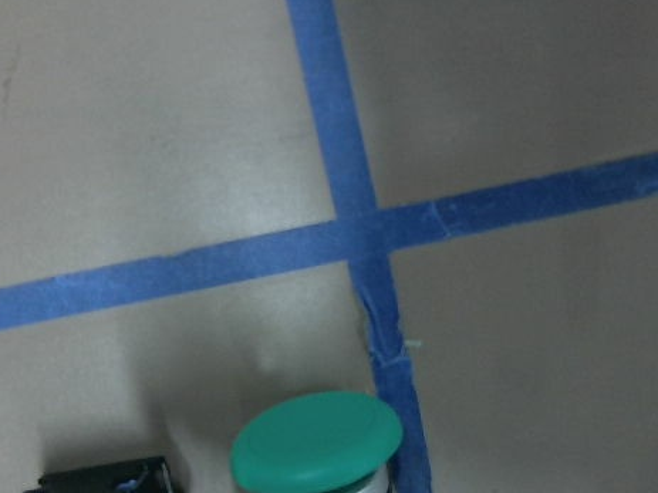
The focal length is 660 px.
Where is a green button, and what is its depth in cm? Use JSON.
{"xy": [311, 445], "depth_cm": 14.4}
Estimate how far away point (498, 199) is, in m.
0.156
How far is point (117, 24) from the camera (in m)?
0.146
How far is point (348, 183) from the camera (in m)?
0.155
